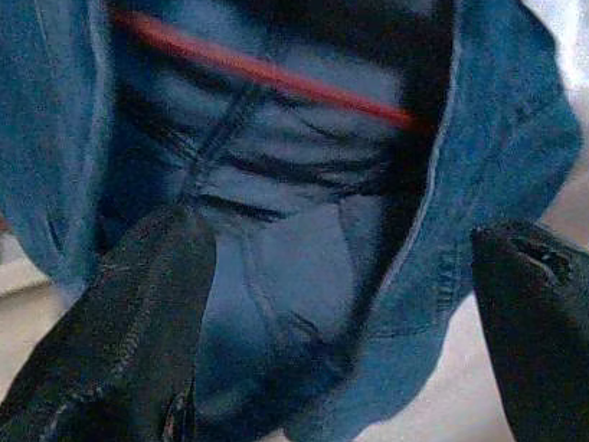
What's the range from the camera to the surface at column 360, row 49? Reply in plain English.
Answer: Close to 0.202m.
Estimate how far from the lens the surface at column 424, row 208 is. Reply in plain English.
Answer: The depth is 0.207m.
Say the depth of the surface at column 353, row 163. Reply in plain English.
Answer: Maybe 0.232m.
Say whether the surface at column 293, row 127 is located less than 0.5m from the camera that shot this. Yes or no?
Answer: yes
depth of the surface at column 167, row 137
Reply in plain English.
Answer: It's roughly 0.230m from the lens.
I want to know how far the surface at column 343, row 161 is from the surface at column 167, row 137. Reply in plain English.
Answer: Around 0.070m, point to point.
